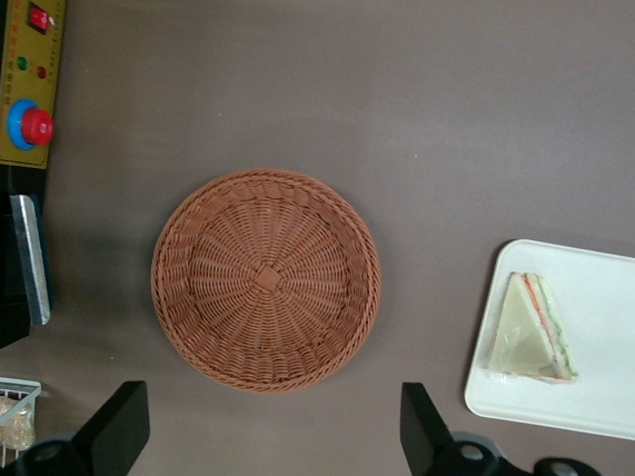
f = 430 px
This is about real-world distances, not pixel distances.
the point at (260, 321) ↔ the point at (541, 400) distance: 42.9 cm
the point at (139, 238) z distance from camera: 59.6 cm
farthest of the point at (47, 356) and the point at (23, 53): the point at (47, 356)
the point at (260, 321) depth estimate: 59.8 cm
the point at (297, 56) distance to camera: 57.2 cm
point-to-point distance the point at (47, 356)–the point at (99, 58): 42.6 cm
